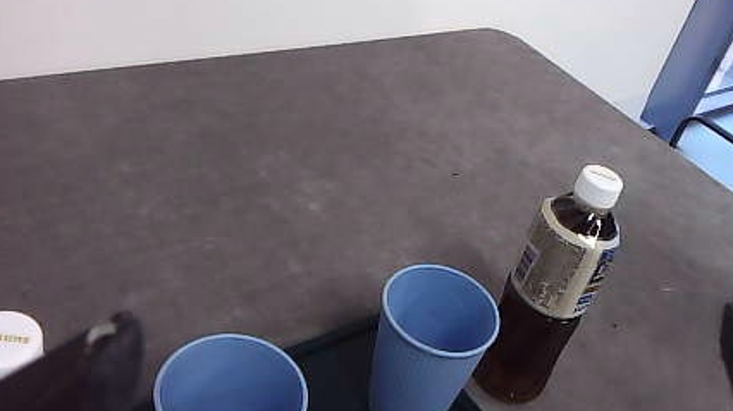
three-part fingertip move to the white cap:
left: 0.17 m, down: 0.11 m and forward: 0.15 m
